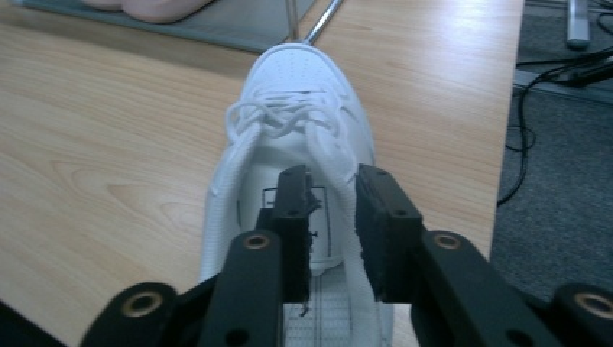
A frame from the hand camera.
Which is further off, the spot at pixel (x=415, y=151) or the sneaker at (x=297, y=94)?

spot at pixel (x=415, y=151)

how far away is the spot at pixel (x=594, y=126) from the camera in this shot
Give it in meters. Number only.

1.079

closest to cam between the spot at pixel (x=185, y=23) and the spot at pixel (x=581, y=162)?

spot at pixel (x=185, y=23)

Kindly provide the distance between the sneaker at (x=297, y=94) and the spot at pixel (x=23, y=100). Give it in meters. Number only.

0.338

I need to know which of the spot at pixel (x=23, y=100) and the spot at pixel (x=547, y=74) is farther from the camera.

spot at pixel (x=547, y=74)

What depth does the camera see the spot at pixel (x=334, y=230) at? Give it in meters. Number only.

0.173

